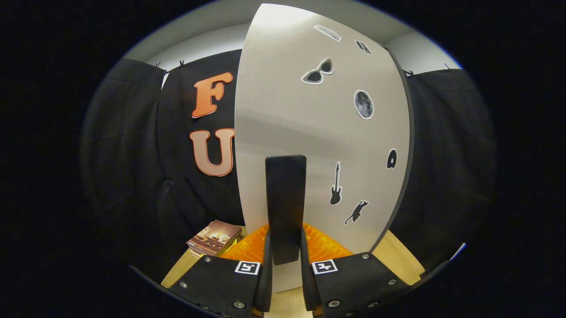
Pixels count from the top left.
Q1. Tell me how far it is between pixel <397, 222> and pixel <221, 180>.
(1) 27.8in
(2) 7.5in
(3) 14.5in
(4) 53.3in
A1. (4) 53.3in

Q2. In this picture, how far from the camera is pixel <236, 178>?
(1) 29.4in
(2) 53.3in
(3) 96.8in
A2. (1) 29.4in

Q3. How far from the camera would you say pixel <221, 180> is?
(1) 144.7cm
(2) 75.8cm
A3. (2) 75.8cm

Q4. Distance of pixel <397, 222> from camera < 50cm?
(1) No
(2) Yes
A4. (1) No

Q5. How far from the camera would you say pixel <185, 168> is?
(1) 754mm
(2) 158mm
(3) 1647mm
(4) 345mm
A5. (1) 754mm

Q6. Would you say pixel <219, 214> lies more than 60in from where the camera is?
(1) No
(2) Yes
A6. (1) No

